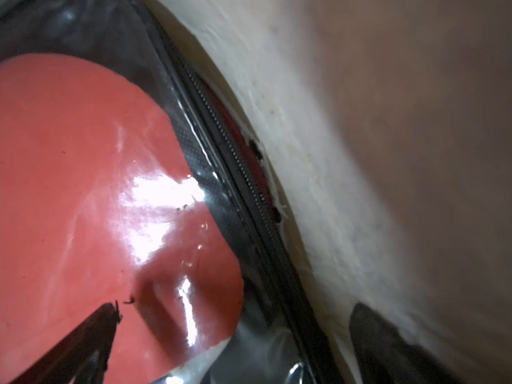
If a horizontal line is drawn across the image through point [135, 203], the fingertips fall below it.
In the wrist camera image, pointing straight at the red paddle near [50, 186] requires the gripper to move up.
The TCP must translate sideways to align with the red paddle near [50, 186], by 88 mm to the left.
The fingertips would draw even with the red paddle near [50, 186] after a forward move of 35 mm.
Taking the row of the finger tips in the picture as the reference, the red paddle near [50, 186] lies above it.
